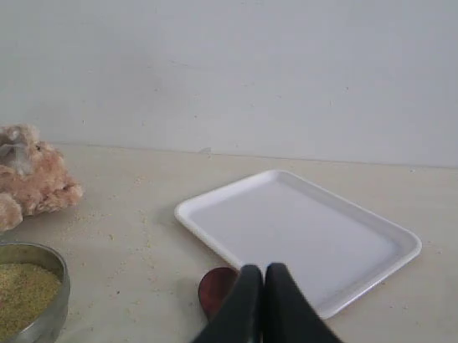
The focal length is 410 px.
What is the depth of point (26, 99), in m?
0.726
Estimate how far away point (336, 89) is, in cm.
62.9
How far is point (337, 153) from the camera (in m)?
0.681
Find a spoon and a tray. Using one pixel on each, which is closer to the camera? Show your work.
Spoon: at (218, 280), depth ≈ 39.5 cm
Tray: at (272, 217), depth ≈ 53.1 cm
Depths: 39.5 < 53.1
Closer to the camera: spoon
